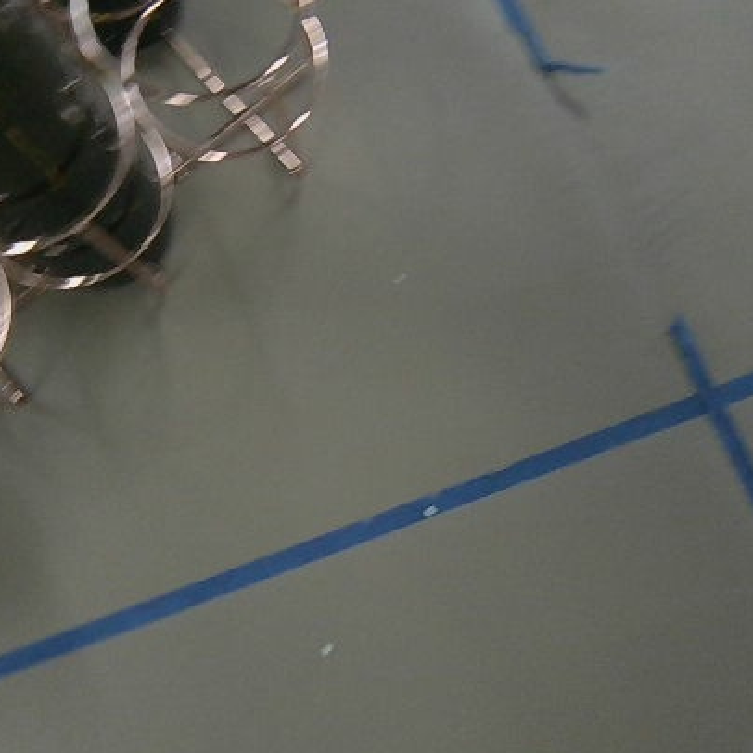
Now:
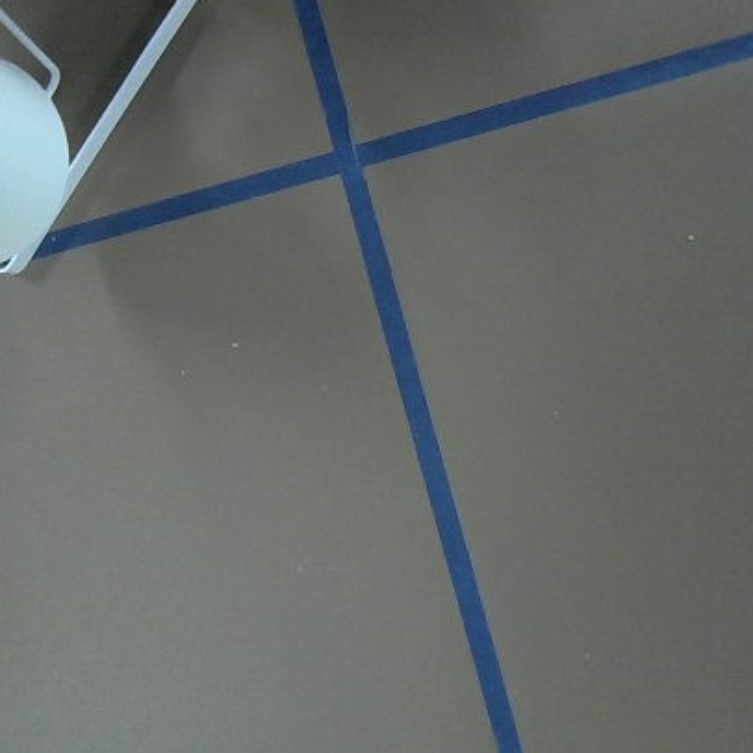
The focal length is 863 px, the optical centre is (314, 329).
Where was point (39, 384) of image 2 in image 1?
out of view
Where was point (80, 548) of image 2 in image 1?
out of view
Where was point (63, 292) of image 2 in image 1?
out of view
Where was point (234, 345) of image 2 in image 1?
out of view
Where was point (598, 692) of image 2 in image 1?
out of view
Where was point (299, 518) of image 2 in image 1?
out of view
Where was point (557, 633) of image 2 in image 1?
out of view
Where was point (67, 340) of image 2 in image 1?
out of view
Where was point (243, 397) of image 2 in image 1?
out of view
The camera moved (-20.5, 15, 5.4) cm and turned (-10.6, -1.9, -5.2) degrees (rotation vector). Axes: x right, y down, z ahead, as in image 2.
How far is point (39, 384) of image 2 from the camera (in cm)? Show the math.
Match in image 1: out of view, so can't triangulate
Depth by eye ≈ 37.5 cm
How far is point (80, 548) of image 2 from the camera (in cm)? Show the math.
Match in image 1: out of view, so can't triangulate
Depth by eye ≈ 37.5 cm
